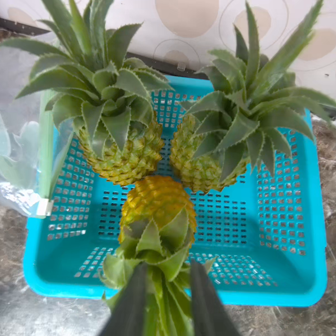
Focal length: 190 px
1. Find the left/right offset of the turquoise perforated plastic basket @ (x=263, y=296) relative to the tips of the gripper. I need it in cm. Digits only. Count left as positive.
-11.0
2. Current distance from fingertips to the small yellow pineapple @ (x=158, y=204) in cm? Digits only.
11.0
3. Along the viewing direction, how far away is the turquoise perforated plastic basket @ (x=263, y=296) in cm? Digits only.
21.8
